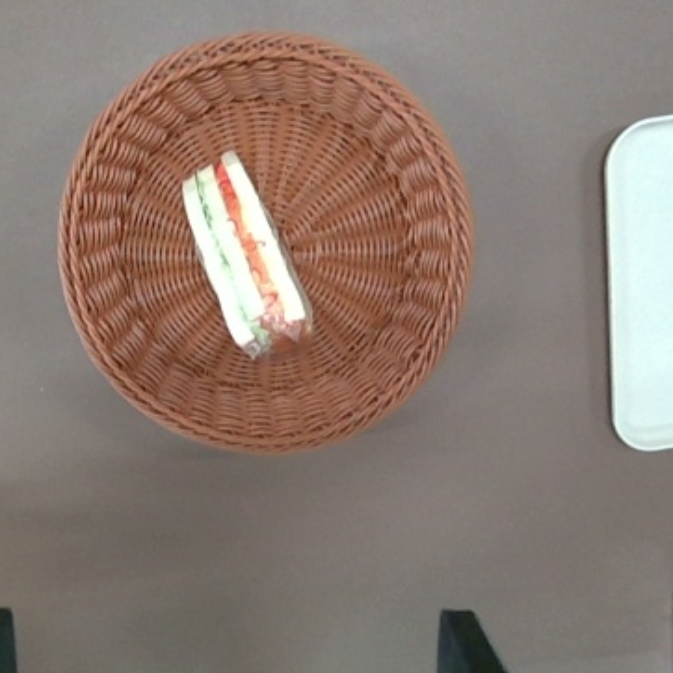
> How would you describe where the wicker weave @ [352, 168] is, relative to the fingers, on all three gripper axes?
Right by 6.3 centimetres, then up by 15.3 centimetres, then forward by 39.8 centimetres
